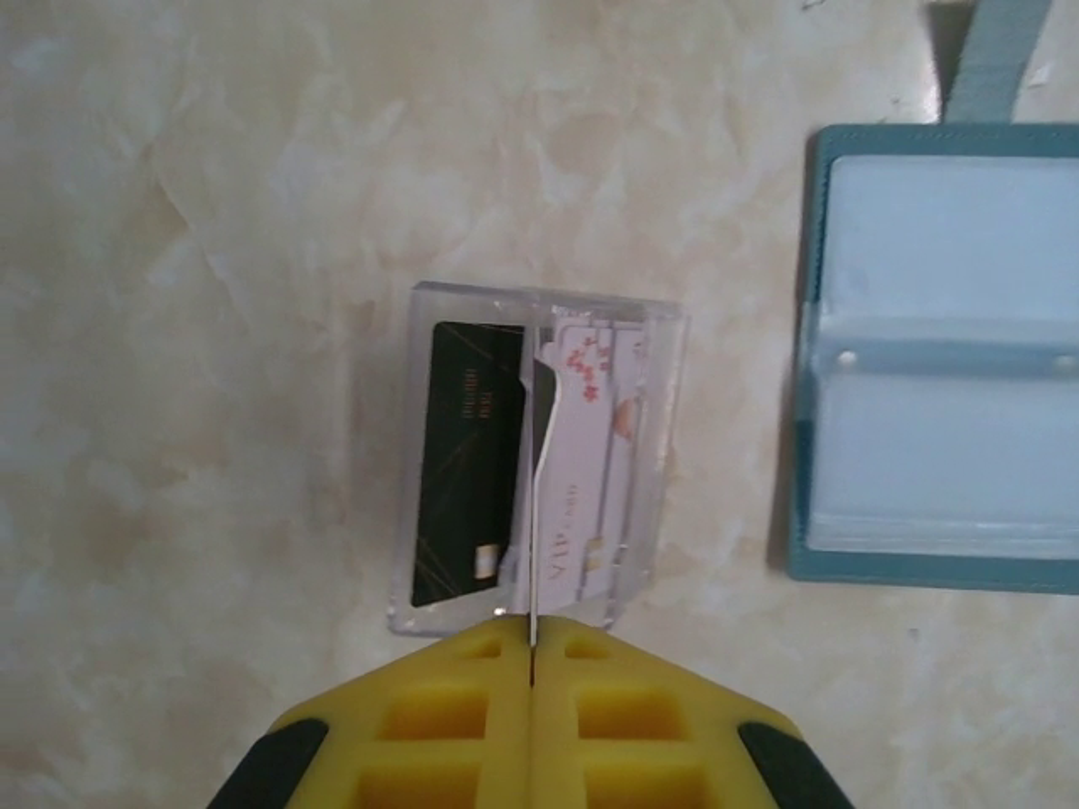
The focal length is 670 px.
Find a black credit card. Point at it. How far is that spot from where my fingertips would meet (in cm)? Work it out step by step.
Where the fingertips would meet: at (534, 652), depth ≈ 9.4 cm
Black credit card: at (474, 391), depth ≈ 19.6 cm
Ahead = object depth - fingertip depth = 19.6 - 9.4 = 10.2 cm
Right of the fingertips ≈ -1.7 cm
Down from the fingertips ≈ -4.0 cm
Total distance = √(ahead² + right² + down²) = √(10.2² + (-1.7)² + (-4.0)²) = 11.1 cm
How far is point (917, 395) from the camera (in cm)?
22.4
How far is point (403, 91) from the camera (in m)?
0.23
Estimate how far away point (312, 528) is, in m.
0.26
